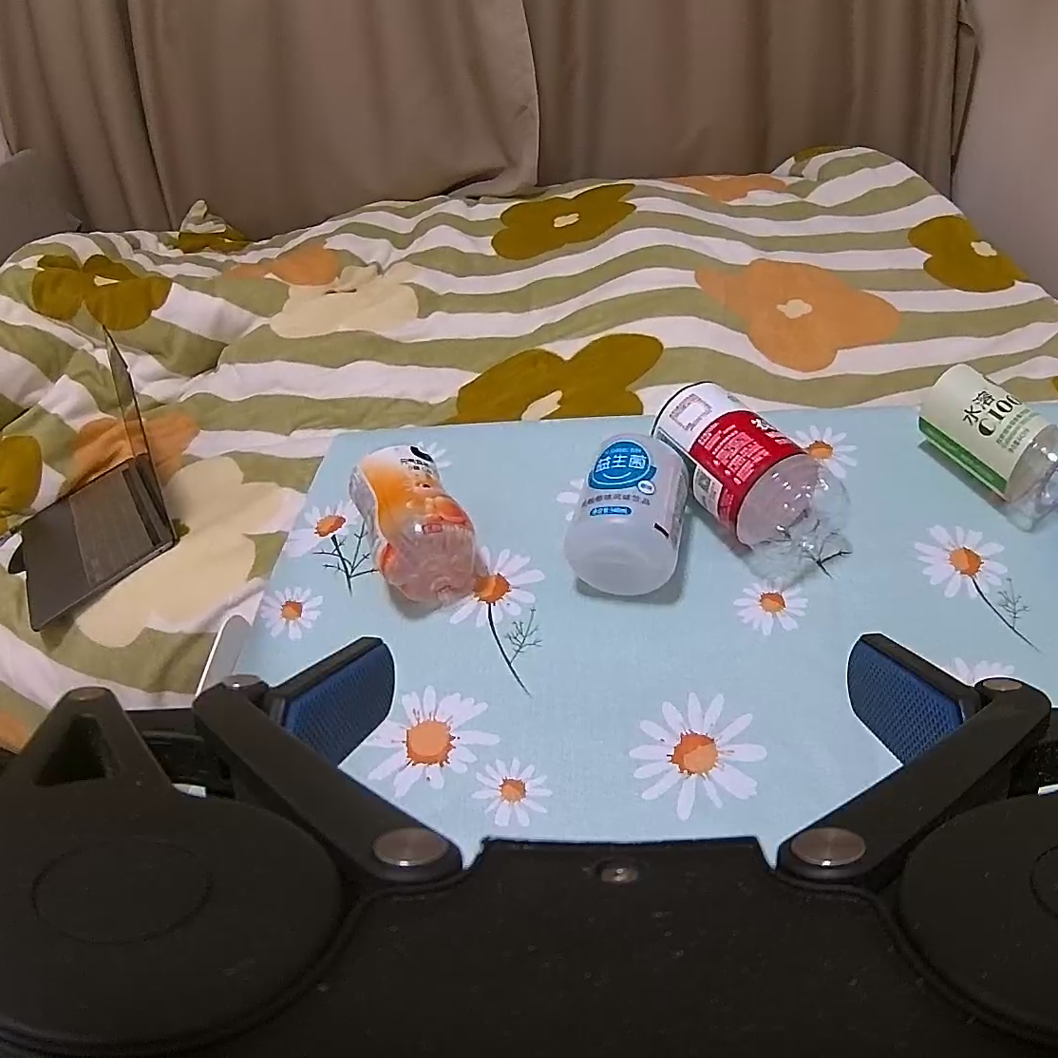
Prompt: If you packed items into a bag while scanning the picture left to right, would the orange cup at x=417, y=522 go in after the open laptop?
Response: yes

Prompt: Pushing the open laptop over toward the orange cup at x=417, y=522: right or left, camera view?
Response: right

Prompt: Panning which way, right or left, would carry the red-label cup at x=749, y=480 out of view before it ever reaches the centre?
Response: left

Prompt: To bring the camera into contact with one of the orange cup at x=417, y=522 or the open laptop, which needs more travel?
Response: the open laptop

